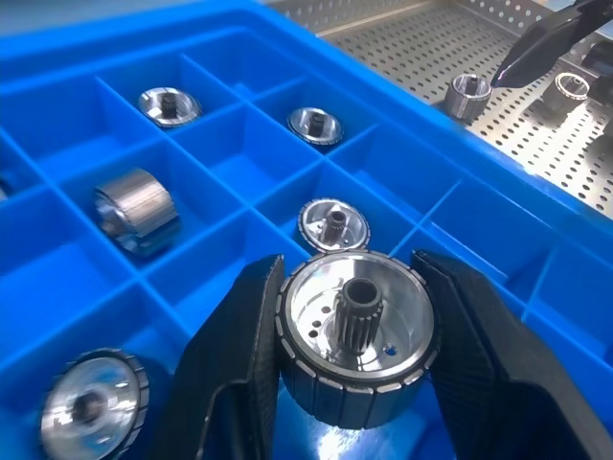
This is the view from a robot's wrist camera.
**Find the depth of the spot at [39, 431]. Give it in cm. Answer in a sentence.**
The spot at [39, 431] sits 10.6 centimetres from the camera.

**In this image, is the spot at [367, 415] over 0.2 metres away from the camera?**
nope

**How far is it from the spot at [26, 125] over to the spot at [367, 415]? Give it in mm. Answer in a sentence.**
The segment joining the spot at [26, 125] and the spot at [367, 415] has a length of 189 millimetres.

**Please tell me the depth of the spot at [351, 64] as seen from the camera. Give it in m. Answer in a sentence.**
From the lens, the spot at [351, 64] is about 0.214 metres away.

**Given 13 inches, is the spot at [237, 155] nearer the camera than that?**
yep

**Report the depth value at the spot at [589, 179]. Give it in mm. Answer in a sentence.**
The camera is separated from the spot at [589, 179] by 335 millimetres.

